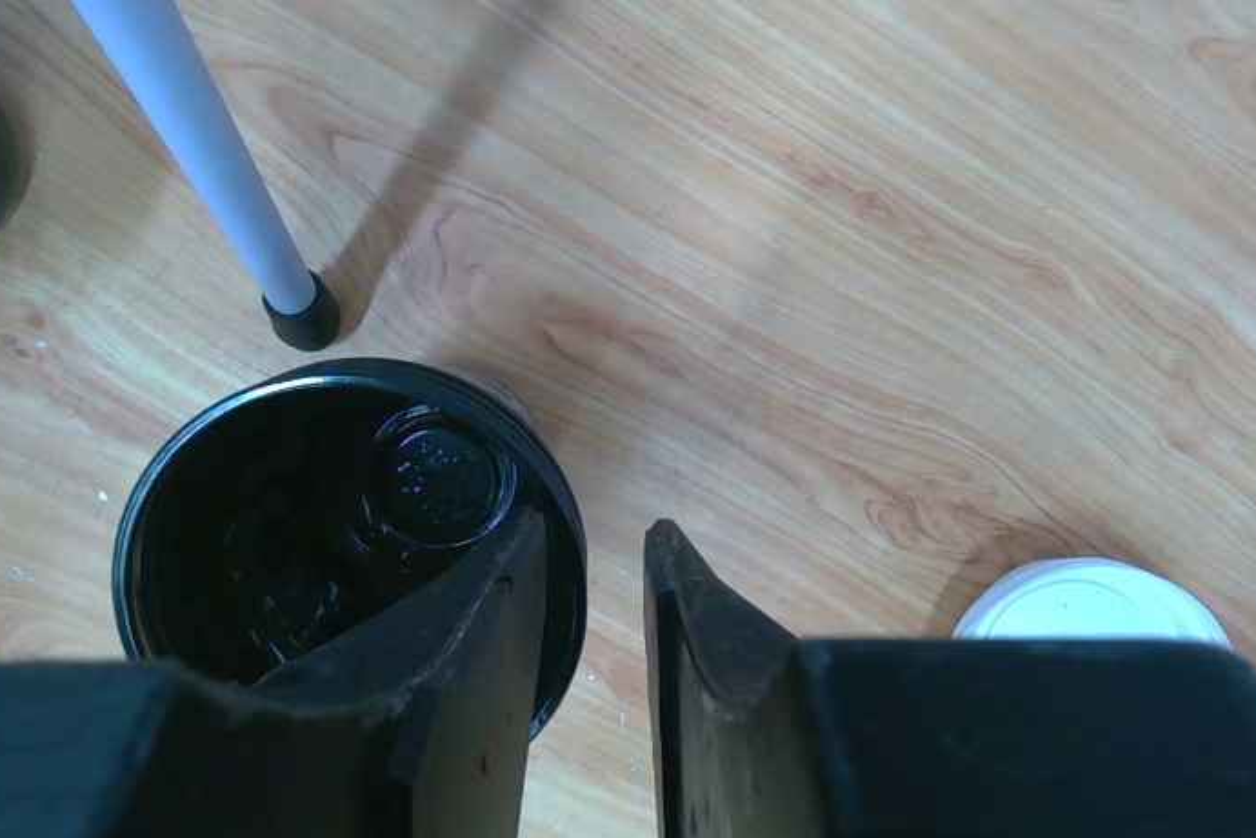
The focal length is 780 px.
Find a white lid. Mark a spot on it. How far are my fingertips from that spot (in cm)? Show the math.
Where the fingertips would meet: at (591, 526), depth: about 14.9 cm
White lid: at (1082, 598), depth: about 26.4 cm
Forward = object depth - fingertip depth = 26.4 - 14.9 = 11.5 cm
Right of the fingertips: about 16.3 cm
Down from the fingertips: about 3.9 cm
Straight-line distance = sqrt(forward^2 + right^2 + down^2) = sqrt(11.5^2 + 16.3^2 + 3.9^2) = 20.3 cm
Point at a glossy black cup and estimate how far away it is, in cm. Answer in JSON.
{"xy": [322, 491], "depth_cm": 19.2}
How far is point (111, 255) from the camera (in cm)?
23.8
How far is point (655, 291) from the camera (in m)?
0.25
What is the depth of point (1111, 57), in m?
0.24
